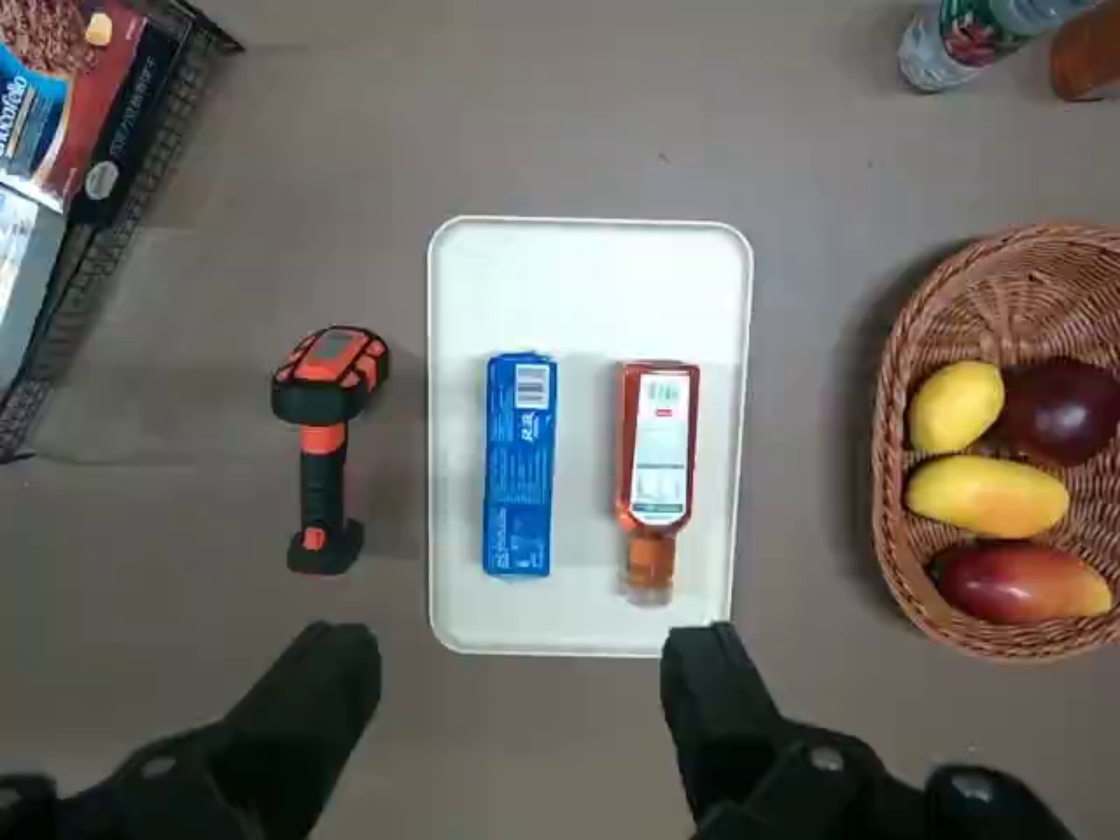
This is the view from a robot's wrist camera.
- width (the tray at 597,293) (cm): 27
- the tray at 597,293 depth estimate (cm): 56
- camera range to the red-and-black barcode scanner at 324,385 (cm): 49
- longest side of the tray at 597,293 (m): 0.38
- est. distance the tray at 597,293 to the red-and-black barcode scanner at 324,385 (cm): 23
